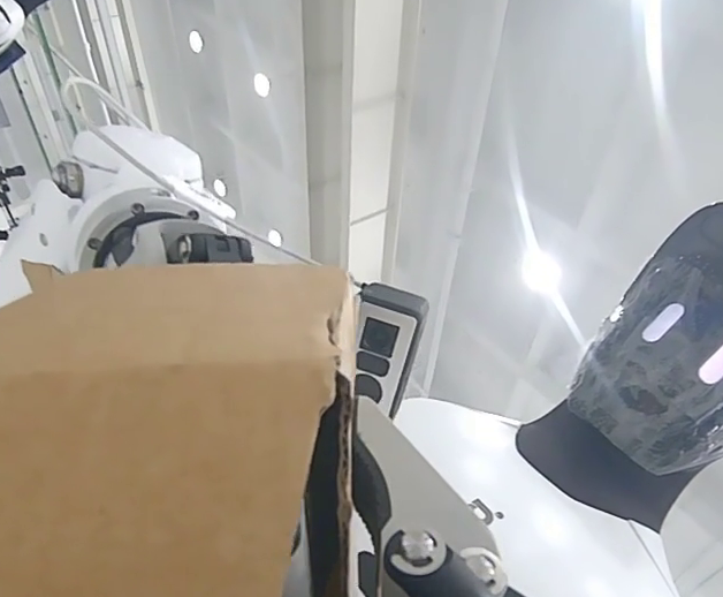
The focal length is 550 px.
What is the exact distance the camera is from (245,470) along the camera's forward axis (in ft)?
0.248

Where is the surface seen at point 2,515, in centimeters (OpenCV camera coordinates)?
(-4.9, 2.9, 6.9)

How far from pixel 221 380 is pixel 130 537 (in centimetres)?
3.0

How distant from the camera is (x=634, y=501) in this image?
16.07 inches

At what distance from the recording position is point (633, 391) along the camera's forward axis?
0.427 m

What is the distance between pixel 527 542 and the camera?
1.082ft

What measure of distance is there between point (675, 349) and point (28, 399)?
1.467 feet

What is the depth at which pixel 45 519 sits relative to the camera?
0.068 meters

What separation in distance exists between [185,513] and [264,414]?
0.020 metres

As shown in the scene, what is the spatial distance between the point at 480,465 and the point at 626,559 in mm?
118

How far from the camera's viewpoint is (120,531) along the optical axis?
0.067m

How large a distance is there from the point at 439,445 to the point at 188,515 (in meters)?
0.347

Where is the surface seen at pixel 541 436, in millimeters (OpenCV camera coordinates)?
(145, 109, 433)

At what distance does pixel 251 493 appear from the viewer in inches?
2.85

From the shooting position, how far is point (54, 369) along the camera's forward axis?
0.300ft

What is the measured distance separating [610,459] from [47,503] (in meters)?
0.439

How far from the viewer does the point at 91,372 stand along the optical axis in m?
0.091

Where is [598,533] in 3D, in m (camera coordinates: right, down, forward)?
(0.163, 0.159, 0.359)
